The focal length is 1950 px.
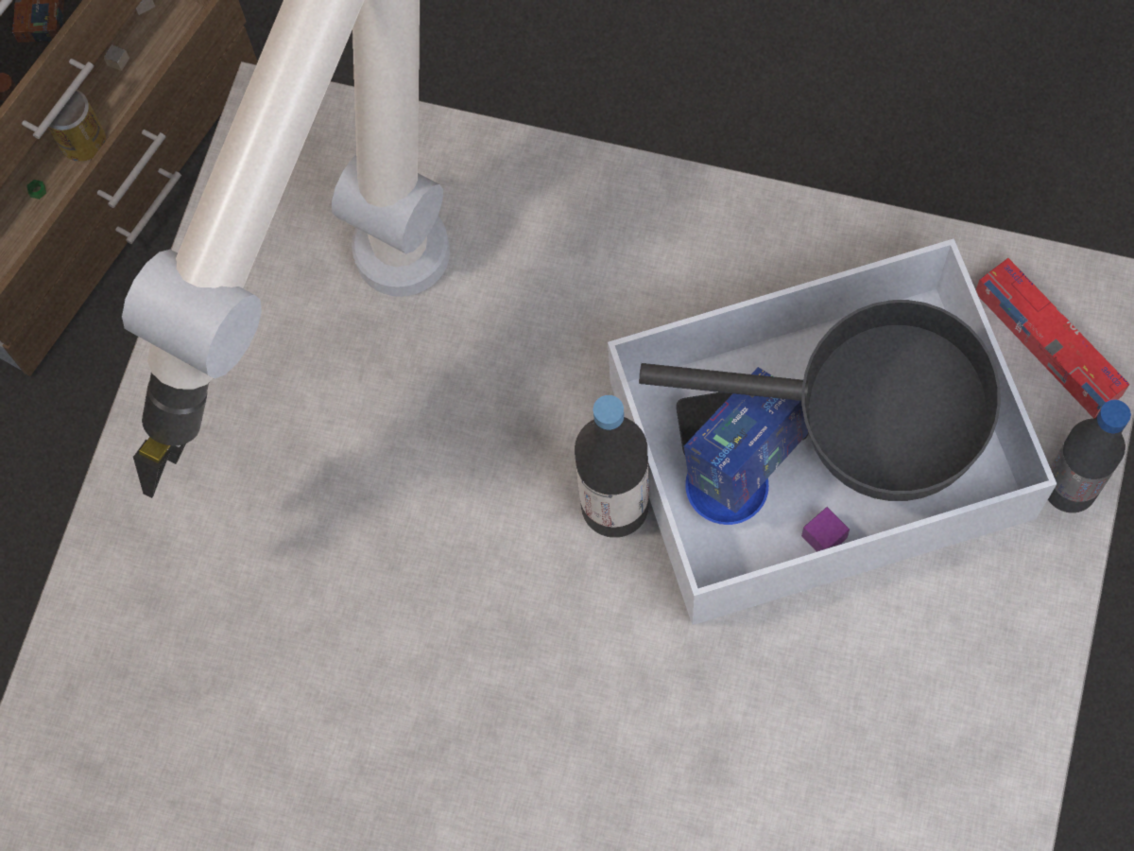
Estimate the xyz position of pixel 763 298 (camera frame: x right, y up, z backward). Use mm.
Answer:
(215, 139, -2138)

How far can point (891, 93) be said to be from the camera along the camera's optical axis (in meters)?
3.241

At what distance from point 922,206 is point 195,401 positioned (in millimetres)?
1641

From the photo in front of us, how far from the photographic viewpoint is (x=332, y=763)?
210.1 cm

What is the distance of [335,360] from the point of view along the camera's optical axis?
2265mm

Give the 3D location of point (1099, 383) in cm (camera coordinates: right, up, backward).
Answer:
(59.3, 4.7, -217.3)

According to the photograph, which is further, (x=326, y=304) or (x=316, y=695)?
(x=326, y=304)

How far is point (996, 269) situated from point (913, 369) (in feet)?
0.688

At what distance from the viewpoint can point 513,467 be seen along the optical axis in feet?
7.250

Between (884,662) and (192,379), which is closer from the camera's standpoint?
(192,379)

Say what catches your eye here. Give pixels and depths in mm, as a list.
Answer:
- box [1051,337]: 2195 mm
- pot [883,397]: 2099 mm

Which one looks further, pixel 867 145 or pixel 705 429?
pixel 867 145

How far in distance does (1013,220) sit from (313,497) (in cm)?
143.9

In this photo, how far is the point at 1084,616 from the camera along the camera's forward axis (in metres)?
2.120

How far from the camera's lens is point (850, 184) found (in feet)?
10.450

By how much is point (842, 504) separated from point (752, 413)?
176 mm

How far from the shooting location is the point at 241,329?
1.788 meters

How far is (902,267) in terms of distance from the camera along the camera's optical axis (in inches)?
85.33
